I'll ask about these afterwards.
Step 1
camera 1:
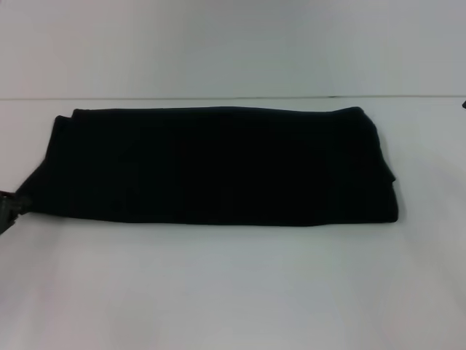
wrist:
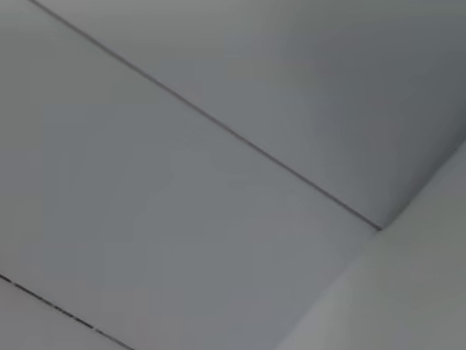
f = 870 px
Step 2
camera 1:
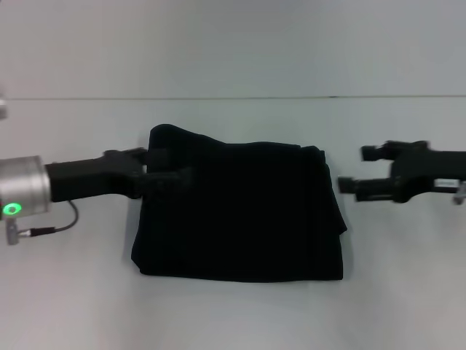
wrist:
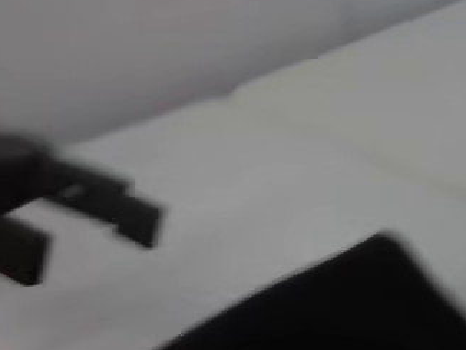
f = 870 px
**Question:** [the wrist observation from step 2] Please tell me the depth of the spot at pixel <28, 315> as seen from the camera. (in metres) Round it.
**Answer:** That's 0.55 m.

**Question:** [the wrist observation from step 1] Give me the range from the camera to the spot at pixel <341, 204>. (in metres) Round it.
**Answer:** Approximately 1.05 m.

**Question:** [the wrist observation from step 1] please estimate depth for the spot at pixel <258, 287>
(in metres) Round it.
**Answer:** I'd estimate 1.13 m.

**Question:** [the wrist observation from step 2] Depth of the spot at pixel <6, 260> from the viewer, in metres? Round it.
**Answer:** It's roughly 0.36 m from the lens.

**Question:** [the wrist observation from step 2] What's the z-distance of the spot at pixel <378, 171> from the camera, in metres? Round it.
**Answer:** The spot at pixel <378, 171> sits about 0.64 m away.

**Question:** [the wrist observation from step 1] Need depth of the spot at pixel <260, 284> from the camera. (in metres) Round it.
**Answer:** 1.12 m or so.

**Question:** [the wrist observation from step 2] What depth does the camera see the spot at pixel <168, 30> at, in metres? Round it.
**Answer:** I'd say 0.88 m.

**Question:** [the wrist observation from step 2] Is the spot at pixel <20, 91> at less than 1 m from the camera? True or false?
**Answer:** true

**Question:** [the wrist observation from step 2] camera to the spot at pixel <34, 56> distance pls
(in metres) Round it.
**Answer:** I'd say 0.81 m.

